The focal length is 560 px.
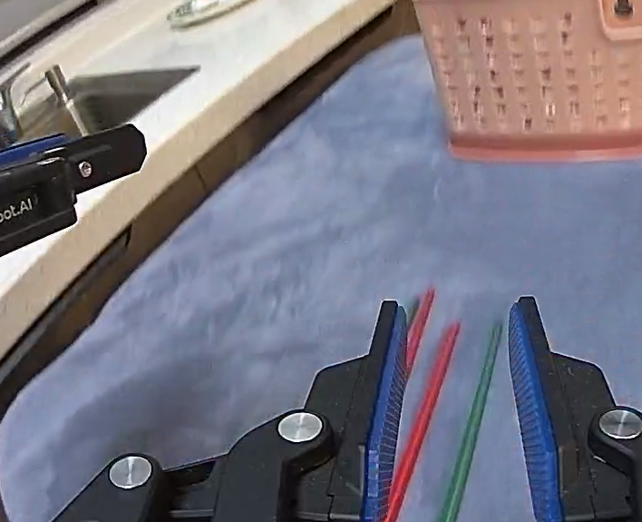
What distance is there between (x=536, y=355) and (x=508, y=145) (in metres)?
0.36

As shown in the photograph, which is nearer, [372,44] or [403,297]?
[403,297]

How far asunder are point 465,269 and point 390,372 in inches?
10.69

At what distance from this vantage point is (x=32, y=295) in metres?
0.46

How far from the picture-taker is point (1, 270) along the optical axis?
46.4 centimetres

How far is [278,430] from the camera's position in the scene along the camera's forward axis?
3.34 inches

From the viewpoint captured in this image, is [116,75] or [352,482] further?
[116,75]

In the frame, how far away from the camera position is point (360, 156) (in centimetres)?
50.2

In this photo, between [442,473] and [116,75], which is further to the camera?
[116,75]

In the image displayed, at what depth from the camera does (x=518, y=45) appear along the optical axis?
35.3 centimetres

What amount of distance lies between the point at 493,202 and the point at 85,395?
13.47 inches

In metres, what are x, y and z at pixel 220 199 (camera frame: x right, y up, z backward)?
(-0.096, 0.056, -0.528)

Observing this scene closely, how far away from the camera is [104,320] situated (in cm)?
45.3

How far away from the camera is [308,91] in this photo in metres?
0.68

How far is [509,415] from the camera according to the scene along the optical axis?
276 mm

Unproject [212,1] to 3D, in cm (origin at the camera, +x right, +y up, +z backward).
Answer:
(-22.3, 47.0, -96.5)

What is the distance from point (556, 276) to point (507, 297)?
0.112 feet

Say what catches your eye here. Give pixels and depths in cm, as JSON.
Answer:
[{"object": "green chopstick", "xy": [455, 464], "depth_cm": 26.9}]
